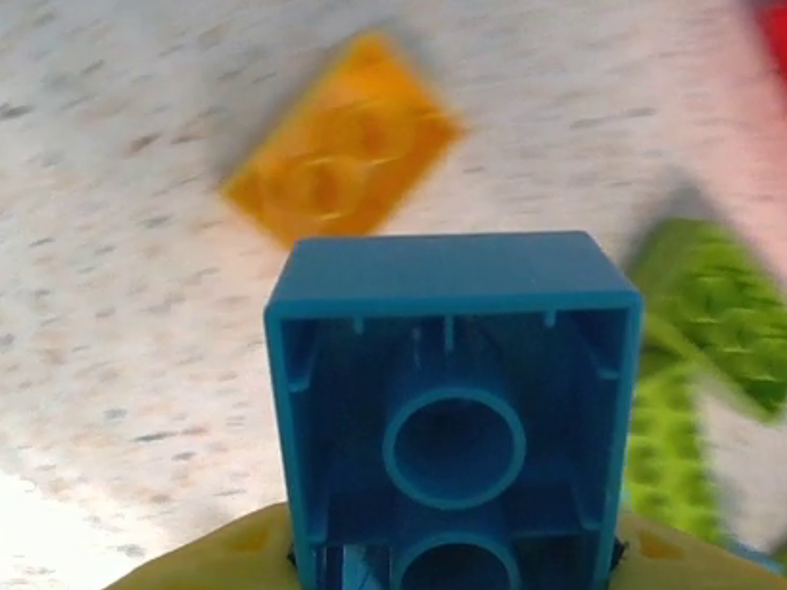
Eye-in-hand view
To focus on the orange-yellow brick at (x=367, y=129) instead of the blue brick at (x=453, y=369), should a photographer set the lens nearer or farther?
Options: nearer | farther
farther
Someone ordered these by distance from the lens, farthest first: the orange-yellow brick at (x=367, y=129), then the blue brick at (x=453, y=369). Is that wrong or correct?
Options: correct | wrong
correct
